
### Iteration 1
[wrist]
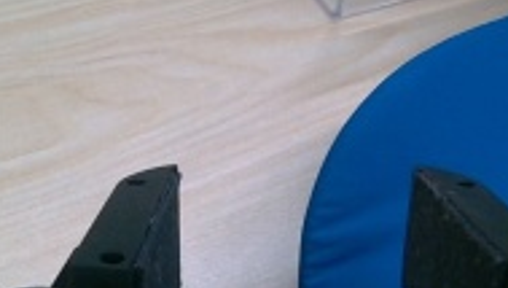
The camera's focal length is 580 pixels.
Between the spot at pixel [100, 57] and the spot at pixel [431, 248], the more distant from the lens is the spot at pixel [100, 57].

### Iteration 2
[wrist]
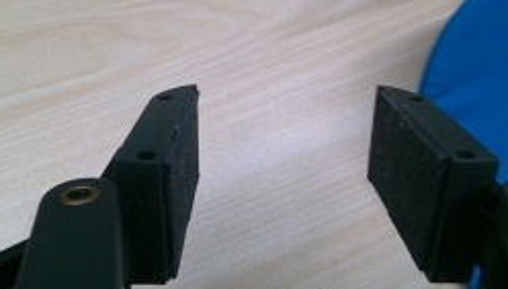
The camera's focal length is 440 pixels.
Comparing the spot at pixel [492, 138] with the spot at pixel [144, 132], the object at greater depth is the spot at pixel [492, 138].
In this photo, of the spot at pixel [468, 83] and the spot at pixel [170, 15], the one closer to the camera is the spot at pixel [468, 83].
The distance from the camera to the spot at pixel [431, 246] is 0.085 m.
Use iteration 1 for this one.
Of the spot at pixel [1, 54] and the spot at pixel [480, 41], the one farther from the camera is the spot at pixel [1, 54].
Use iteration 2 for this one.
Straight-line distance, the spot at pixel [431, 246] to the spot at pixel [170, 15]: 0.150 m.
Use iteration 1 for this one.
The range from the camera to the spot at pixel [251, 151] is 0.180 m.
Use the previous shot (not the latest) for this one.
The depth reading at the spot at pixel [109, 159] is 0.175 m.
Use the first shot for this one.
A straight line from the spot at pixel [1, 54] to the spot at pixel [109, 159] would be 0.059 m long.
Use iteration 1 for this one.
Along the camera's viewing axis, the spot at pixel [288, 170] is 0.177 m out.
